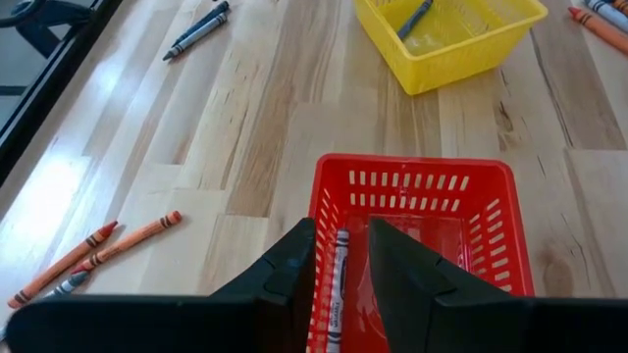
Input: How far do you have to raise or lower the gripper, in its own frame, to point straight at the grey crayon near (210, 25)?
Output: 9.8cm up
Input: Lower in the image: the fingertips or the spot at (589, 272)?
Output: the spot at (589, 272)
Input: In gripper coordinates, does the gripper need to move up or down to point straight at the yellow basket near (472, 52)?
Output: up
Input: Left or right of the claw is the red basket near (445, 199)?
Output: right
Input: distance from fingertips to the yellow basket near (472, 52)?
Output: 21.2cm
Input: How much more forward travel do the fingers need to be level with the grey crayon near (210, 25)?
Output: 31.4cm
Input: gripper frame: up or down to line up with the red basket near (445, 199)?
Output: down
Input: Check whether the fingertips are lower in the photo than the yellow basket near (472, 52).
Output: yes
